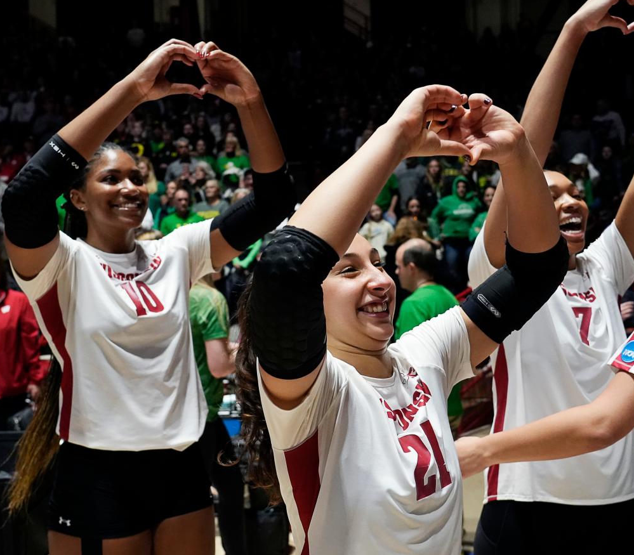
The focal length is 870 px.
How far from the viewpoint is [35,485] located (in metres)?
2.91

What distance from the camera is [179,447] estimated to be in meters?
2.38

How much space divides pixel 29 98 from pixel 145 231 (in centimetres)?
1111

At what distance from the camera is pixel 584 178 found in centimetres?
997

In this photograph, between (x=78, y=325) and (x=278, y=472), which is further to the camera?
(x=78, y=325)

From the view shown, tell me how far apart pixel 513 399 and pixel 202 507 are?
916 mm

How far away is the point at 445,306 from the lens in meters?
4.66

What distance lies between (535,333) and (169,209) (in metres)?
7.96

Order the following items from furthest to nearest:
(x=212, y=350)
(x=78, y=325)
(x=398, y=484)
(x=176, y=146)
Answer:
(x=176, y=146), (x=212, y=350), (x=78, y=325), (x=398, y=484)

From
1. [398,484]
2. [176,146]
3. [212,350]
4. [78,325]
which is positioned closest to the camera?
[398,484]

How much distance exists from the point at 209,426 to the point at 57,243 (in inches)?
89.3

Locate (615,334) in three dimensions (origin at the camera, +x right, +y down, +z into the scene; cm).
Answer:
(85, 16, 244)

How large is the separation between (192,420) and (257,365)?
108 cm

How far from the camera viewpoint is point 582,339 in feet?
7.82

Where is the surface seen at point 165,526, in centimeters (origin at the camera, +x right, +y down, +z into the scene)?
(-41, 67, 234)

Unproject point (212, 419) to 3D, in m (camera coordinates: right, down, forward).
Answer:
(-0.52, 0.71, 4.35)

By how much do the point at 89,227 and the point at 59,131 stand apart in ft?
1.37

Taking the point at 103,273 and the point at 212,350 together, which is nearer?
the point at 103,273

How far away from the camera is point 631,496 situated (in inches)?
91.0

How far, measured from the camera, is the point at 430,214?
32.7 ft

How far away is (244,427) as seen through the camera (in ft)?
5.57

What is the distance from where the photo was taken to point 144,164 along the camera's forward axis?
9595mm

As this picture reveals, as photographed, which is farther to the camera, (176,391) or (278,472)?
(176,391)
